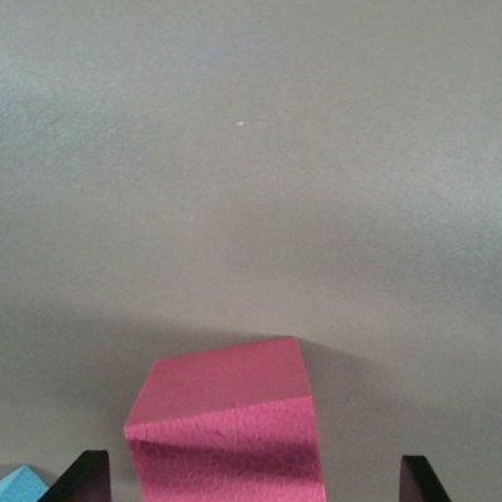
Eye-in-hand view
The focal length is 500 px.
To point right at the pink block near (232, 479), I need to shift 0.7 centimeters left and 0.3 centimeters up.
The camera sees the pink block near (232, 479) at a depth of 15.7 centimeters.
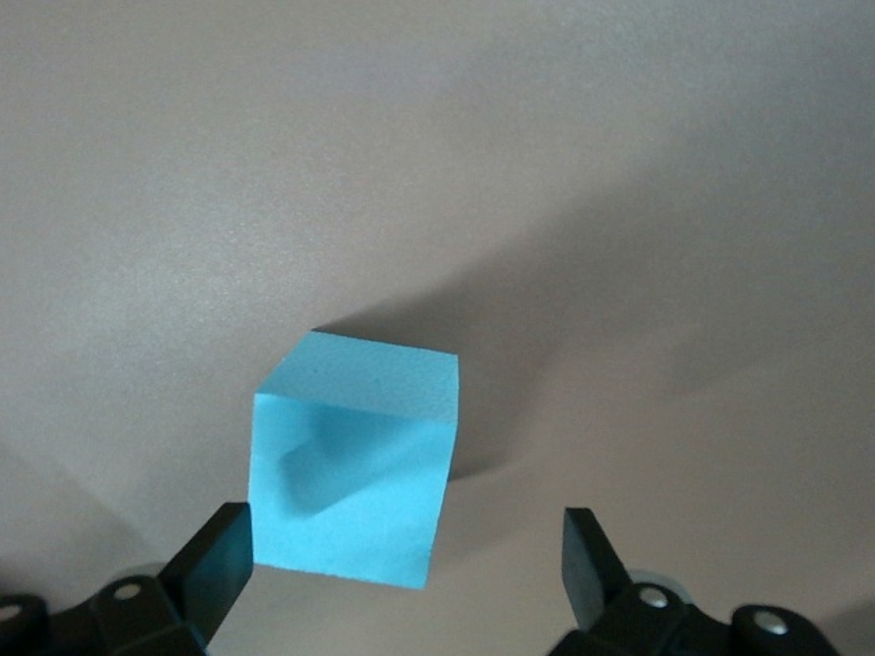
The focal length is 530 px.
To point right at the light blue block near (353, 465), I need to shift 1.6 centimeters left and 2.4 centimeters up.
The camera sees the light blue block near (353, 465) at a depth of 15.6 centimeters.
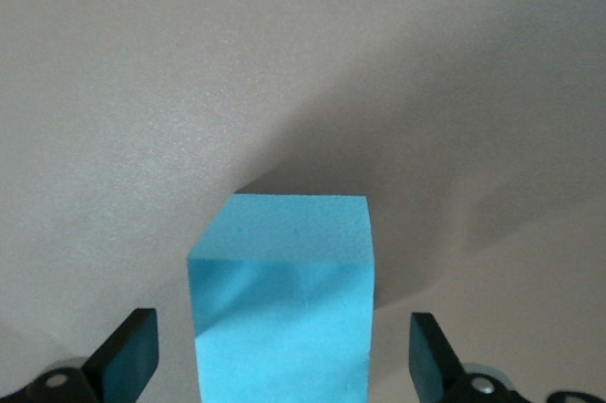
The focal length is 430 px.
To point right at the light blue block near (286, 317), I need to shift 0.2 centimeters right and 1.8 centimeters up.
The camera sees the light blue block near (286, 317) at a depth of 13.7 centimeters.
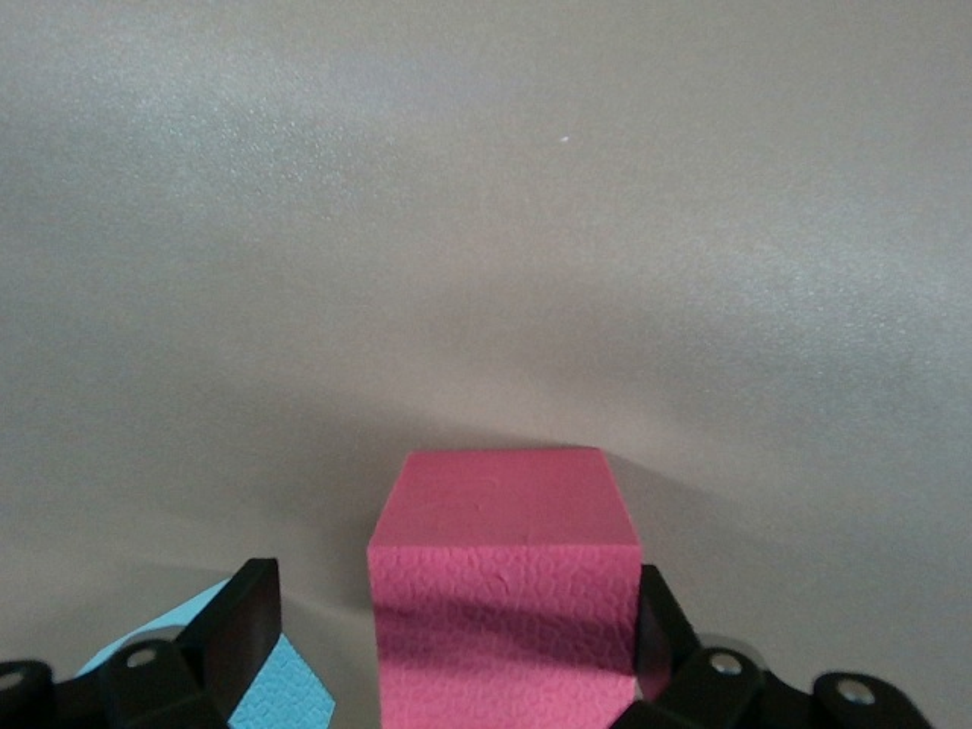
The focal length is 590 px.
To point right at the red-pink block near (504, 583), I need to shift 1.3 centimeters right and 1.9 centimeters up.
The camera sees the red-pink block near (504, 583) at a depth of 12.8 centimeters.
